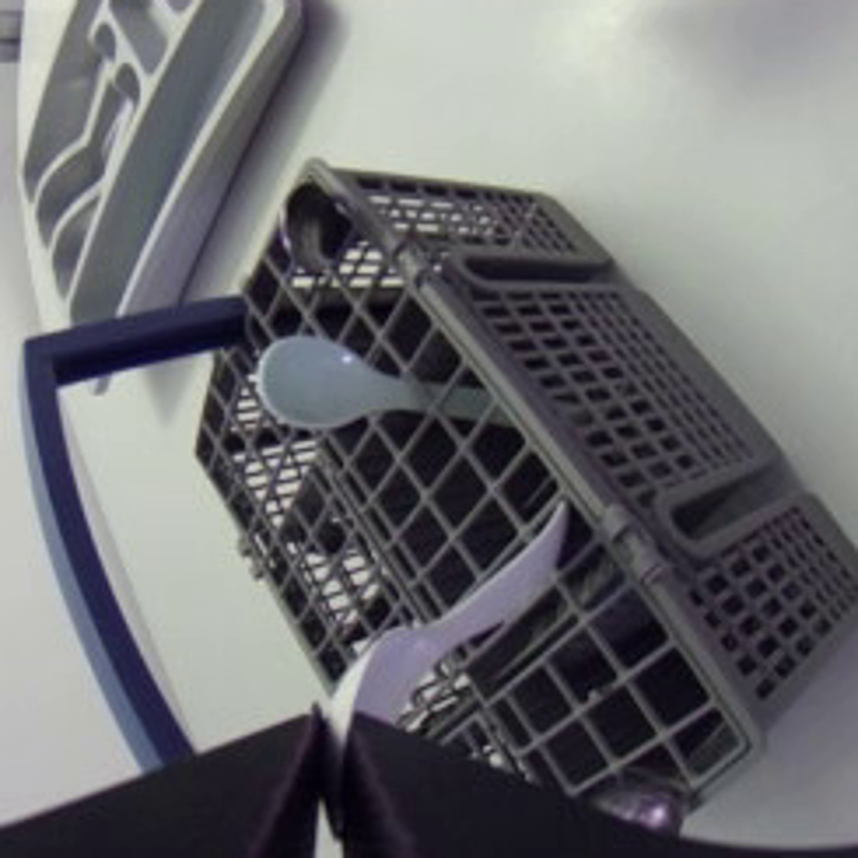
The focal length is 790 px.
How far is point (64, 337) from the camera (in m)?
0.242
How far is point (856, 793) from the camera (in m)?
0.237
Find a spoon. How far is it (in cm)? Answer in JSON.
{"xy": [327, 390], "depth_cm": 20.5}
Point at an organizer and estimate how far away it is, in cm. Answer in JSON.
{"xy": [450, 278], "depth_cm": 22.5}
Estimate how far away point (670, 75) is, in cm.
24.0
